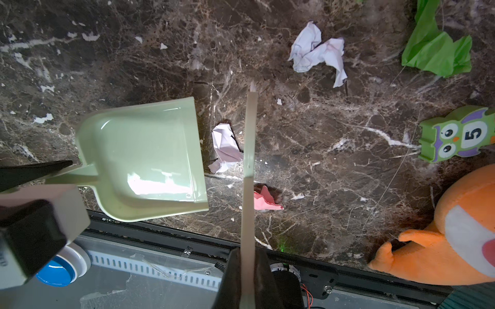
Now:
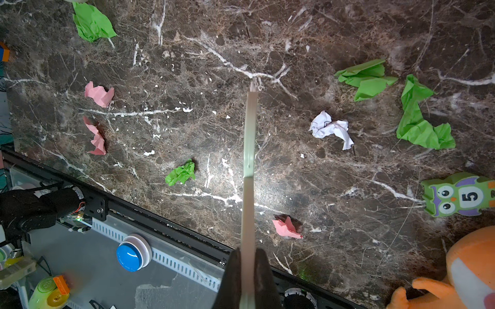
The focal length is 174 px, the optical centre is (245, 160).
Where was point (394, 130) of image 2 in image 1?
[398, 54]
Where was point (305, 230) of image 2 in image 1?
[286, 199]
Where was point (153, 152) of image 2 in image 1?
[50, 117]
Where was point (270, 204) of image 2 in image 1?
[241, 174]
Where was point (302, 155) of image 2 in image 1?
[278, 101]
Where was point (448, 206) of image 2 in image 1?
[448, 148]
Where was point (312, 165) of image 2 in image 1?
[293, 114]
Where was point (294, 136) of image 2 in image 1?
[268, 72]
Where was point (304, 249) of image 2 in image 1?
[285, 220]
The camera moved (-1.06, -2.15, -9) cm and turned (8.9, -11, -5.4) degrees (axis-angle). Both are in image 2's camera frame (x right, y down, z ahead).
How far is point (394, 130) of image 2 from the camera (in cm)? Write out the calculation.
In image 1: (398, 54)
Lens distortion: small, but non-square pixels can throw off triangulation
Depth ≈ 25.8 cm
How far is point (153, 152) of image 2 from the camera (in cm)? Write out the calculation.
In image 1: (50, 117)
Lens distortion: small
Corrected for the turn = (50, 117) rotated by (-8.9, 11, 5.4) degrees = (119, 136)
Shift in x = 119 − 153 = -34 px
Pixels from centre = 119 − 245 = -126 px
Depth = (focal length × move right − pixels from centre × move ahead) / shift = (174 × (-1.06) − (-126) × (-9)) / (-34) = (-184.44 − 1134) / (-34) = -1318.44 / (-34) = 38.8 cm
